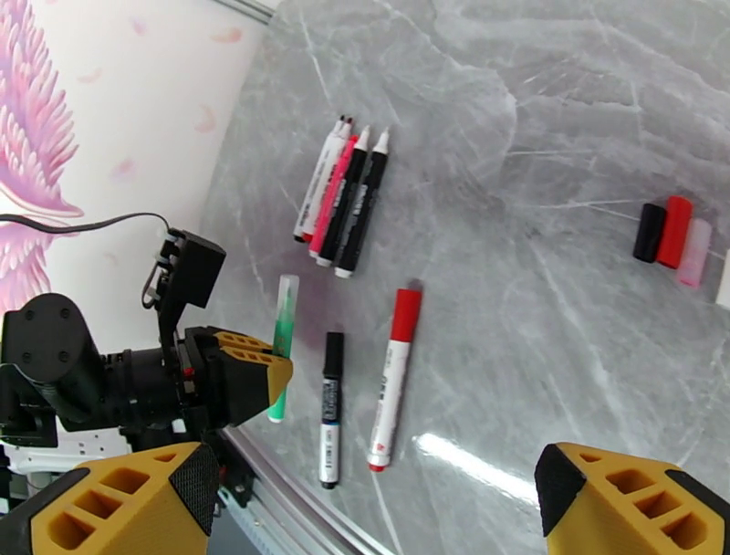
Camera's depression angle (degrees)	44
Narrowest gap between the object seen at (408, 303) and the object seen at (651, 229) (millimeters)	155
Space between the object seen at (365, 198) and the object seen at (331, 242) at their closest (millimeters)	17
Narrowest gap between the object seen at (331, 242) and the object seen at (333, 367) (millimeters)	60
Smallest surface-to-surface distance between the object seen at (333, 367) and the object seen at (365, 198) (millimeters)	47
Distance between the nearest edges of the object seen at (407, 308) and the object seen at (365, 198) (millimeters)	62
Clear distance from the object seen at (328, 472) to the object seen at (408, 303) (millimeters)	48
